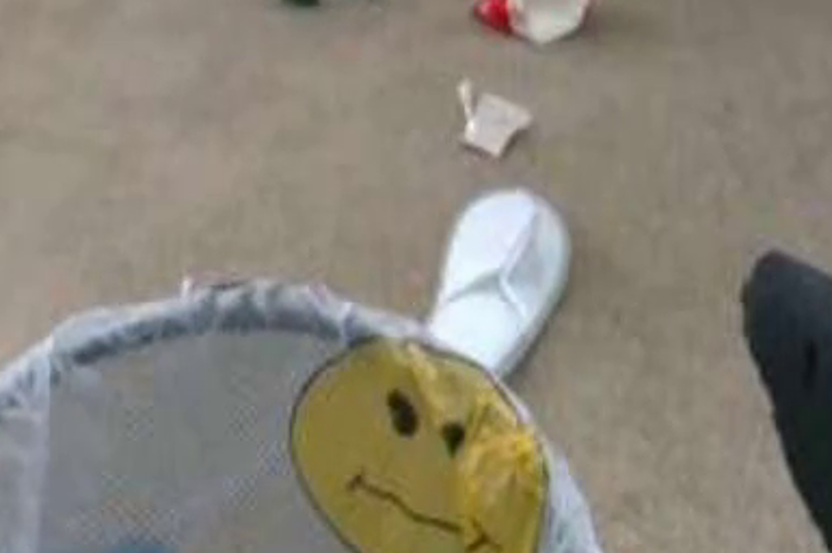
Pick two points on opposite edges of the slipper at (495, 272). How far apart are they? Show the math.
Actual span: about 10.5 cm
Edge pixels: (447, 245), (554, 307)
Span in the image = sqrt((554 - 447)^2 + (307 - 245)^2) = 124 px
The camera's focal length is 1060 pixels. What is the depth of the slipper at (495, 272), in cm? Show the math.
Depth = focal length * actual span / span in the image = 1060 * 10.5 / 124 = 89.8 cm
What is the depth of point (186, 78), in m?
1.281
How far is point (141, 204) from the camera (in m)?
1.069
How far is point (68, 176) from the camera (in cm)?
112.5
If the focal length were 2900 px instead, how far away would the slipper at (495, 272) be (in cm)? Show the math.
Depth = focal length * actual span / span in the image = 2900 * 10.5 / 124 = 245.6 cm
